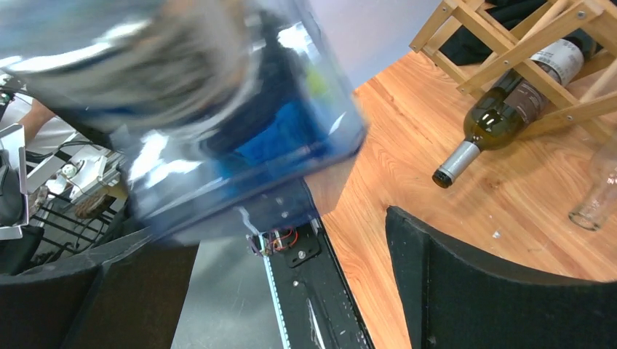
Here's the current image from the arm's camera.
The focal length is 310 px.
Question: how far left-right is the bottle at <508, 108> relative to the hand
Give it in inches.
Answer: 11 in right.

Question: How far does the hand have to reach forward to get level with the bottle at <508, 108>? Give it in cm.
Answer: 25 cm.

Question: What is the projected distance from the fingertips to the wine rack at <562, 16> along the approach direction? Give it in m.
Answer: 0.23 m.

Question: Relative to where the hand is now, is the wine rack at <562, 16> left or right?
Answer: Right.

